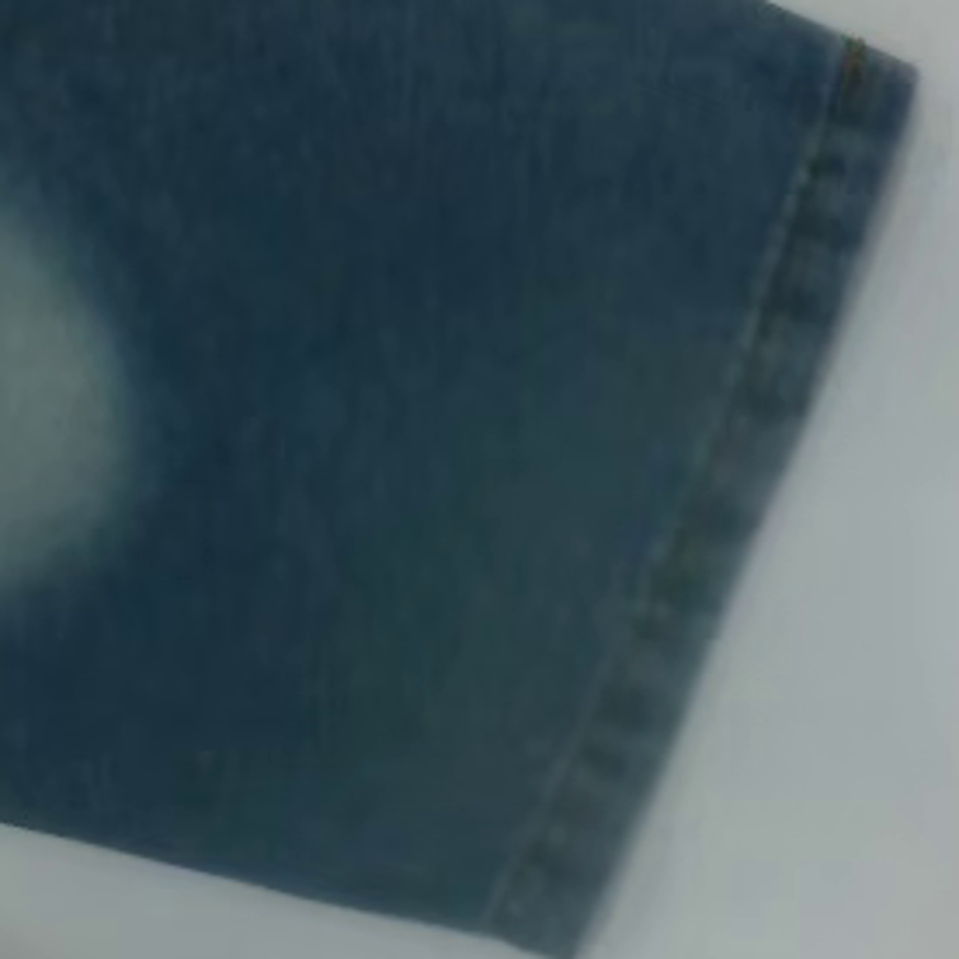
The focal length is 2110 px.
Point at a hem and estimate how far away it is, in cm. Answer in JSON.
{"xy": [550, 894], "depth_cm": 40.0}
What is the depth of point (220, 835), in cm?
41.9
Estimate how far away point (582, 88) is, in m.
0.438
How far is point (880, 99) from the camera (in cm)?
42.1
